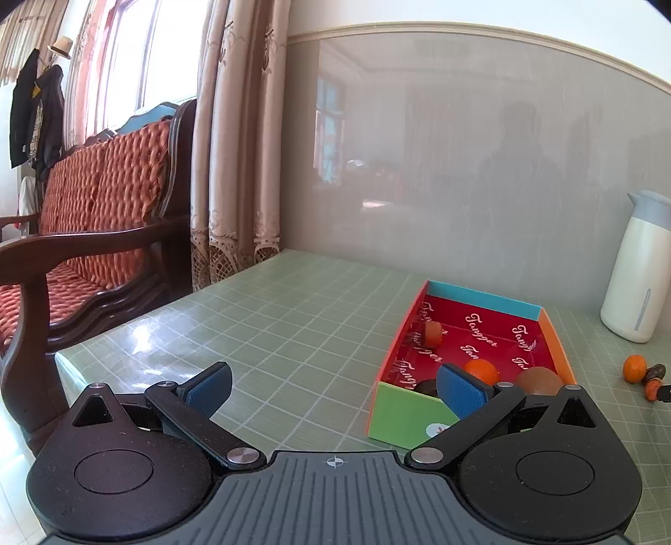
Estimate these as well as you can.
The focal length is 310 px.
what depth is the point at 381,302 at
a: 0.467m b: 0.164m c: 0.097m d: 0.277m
a
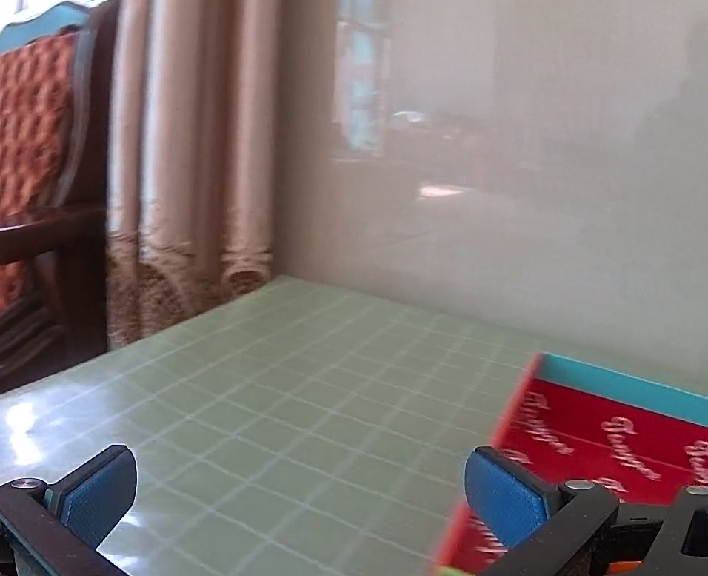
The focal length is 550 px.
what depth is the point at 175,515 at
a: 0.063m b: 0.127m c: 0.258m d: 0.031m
c
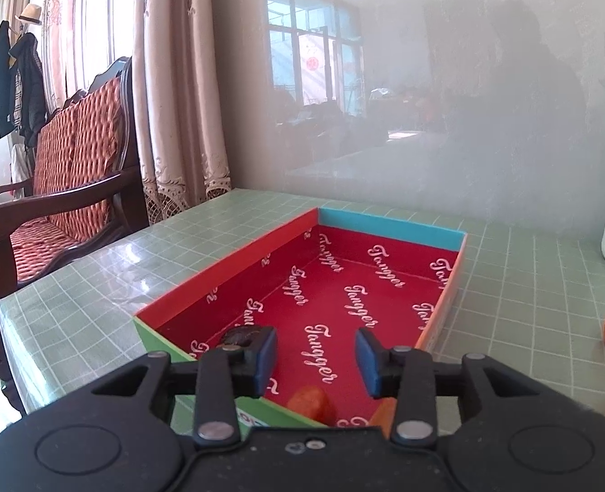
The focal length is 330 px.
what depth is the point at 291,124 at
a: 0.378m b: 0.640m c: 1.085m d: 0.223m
b
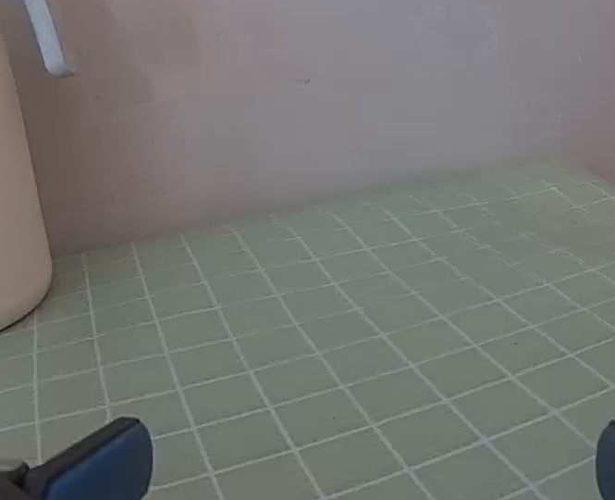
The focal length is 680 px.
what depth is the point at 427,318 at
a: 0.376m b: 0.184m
a
